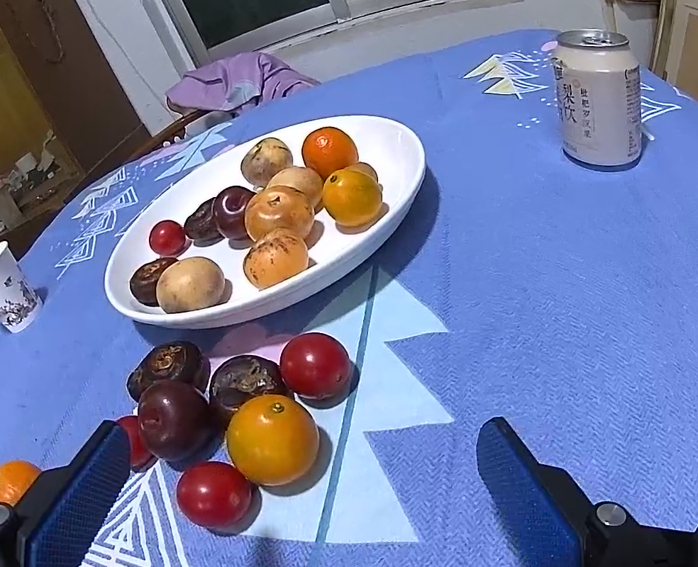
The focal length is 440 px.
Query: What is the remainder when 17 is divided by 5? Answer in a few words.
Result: The remainder is 2.
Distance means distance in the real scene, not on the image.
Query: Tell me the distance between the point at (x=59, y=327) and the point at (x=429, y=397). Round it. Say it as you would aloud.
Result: Thirty-five centimetres
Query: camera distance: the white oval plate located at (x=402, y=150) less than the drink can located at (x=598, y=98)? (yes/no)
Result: No
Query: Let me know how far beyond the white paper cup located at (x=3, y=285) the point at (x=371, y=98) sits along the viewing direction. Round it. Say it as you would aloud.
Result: Fourteen centimetres
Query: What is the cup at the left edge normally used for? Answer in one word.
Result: Drinking
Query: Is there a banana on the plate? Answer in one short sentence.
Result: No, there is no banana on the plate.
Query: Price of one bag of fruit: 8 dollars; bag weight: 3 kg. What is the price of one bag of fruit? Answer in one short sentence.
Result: One bag of fruit costs 8 dollars.
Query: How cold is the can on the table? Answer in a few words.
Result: Can't tell from a photo.
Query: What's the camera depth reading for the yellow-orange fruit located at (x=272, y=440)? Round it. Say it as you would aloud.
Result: Sixteen centimetres
